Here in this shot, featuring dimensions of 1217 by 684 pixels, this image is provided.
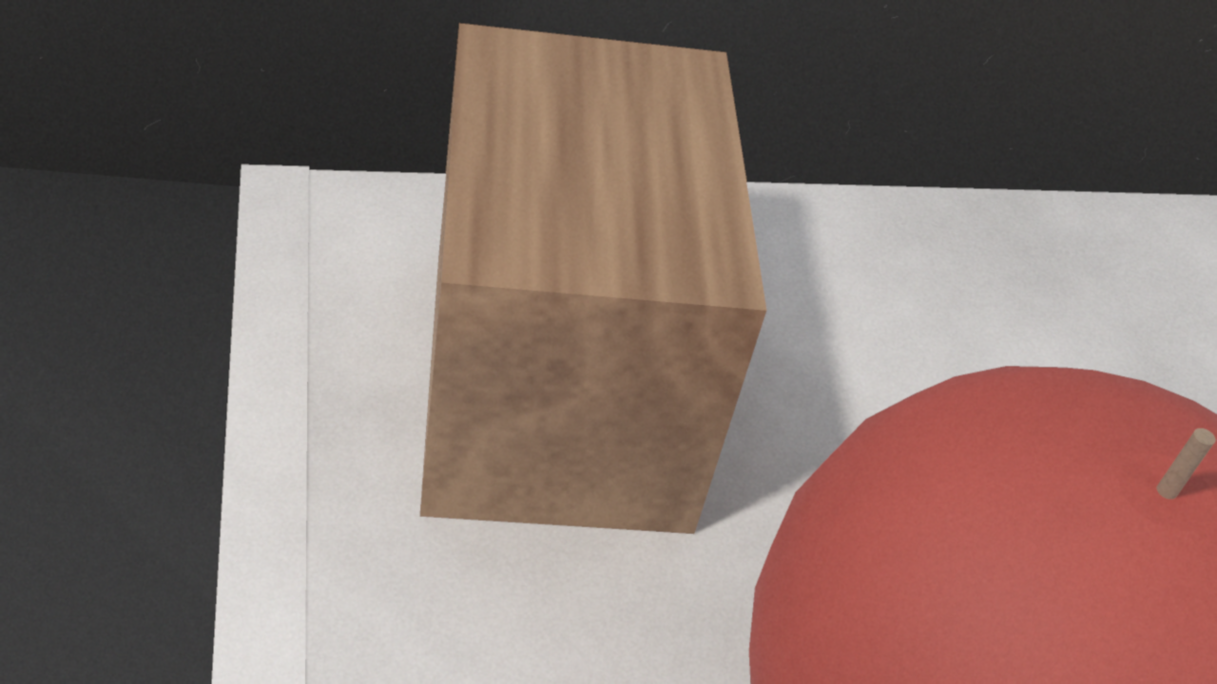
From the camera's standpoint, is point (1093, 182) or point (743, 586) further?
point (1093, 182)

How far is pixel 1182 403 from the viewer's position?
0.190 m

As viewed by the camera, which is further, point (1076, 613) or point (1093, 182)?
point (1093, 182)

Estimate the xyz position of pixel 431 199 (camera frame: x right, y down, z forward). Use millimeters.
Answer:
(-38, -30, 305)

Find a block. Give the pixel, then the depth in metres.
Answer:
(588, 284), 0.211 metres

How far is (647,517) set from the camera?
0.818 ft

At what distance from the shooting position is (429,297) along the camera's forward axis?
0.284 m

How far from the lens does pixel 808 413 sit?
0.278 m

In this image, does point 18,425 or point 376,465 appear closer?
point 376,465

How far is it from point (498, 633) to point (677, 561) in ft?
0.115

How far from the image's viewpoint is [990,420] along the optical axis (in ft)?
0.598

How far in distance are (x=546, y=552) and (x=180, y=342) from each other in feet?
1.165

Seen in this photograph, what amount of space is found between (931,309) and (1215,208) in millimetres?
92

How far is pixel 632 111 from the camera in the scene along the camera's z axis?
243mm

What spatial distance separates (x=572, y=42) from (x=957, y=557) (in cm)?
12.6

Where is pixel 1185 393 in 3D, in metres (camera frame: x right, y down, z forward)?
(0.121, 0.011, 0.298)

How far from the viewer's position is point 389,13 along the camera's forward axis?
0.570 meters

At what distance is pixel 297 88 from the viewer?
59.4 centimetres
